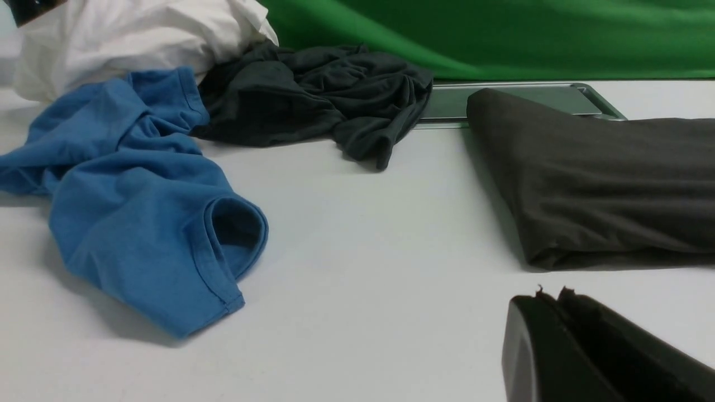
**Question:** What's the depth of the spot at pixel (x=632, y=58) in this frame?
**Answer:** 63.8 cm.

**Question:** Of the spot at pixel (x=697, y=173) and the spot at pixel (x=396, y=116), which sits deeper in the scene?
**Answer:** The spot at pixel (x=396, y=116).

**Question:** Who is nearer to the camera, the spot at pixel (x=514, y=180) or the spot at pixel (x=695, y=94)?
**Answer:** The spot at pixel (x=514, y=180).

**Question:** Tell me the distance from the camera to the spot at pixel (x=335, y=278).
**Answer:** 34.6 cm.

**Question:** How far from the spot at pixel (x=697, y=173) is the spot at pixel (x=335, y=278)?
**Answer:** 29.1 cm.

